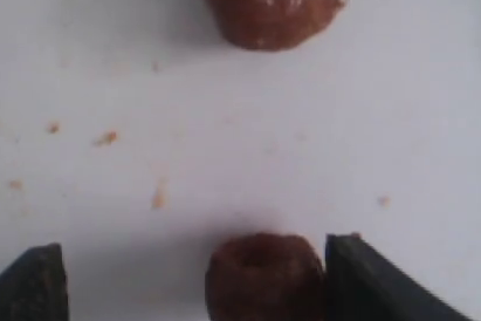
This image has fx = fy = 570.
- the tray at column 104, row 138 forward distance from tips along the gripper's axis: 21mm
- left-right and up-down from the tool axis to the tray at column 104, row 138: 20mm left, 24mm up
